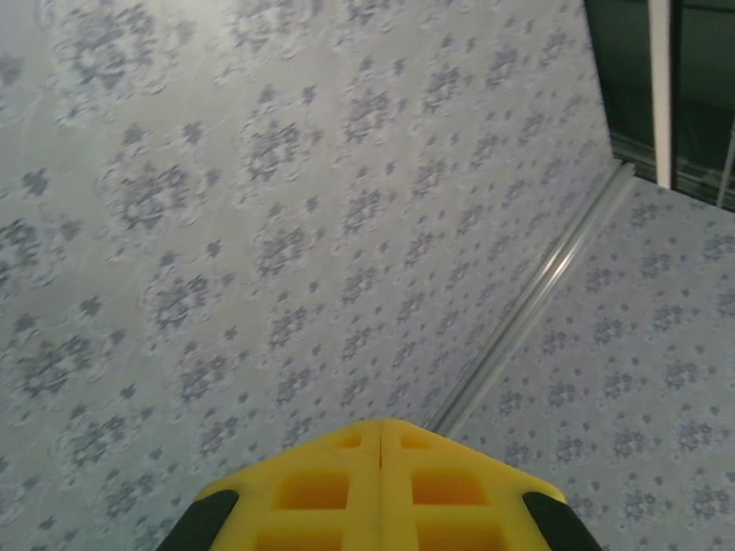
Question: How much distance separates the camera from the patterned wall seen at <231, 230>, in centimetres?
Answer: 33.0cm

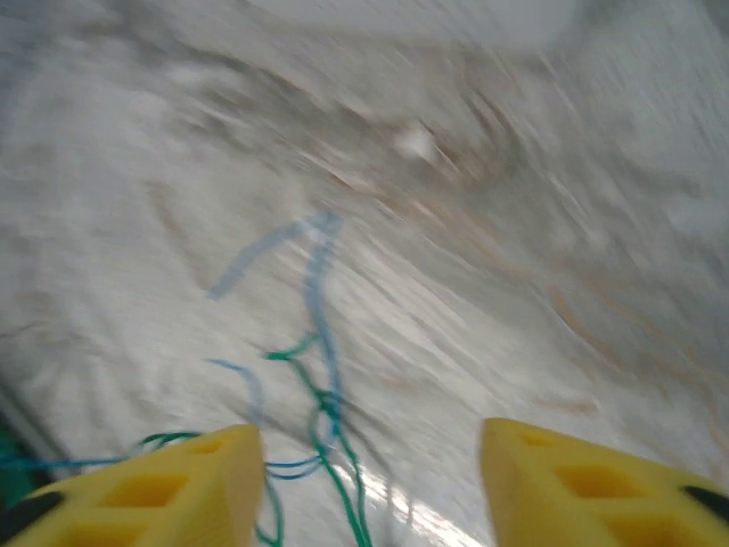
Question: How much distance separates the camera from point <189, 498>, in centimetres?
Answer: 6.2cm

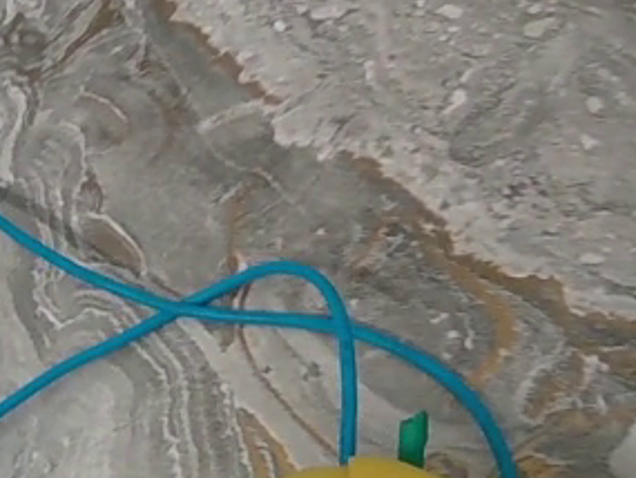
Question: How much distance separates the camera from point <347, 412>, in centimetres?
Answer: 11.6cm

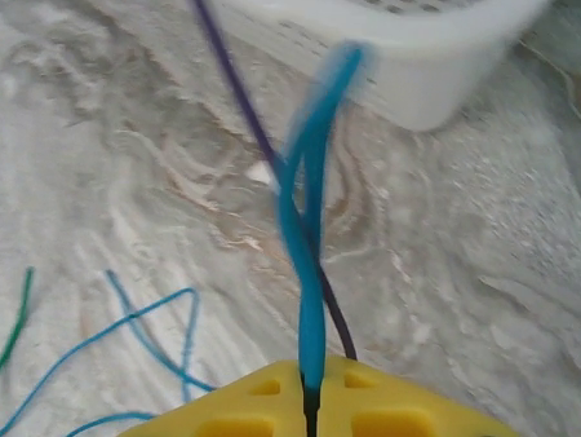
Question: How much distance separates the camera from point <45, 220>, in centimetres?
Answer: 27.0cm

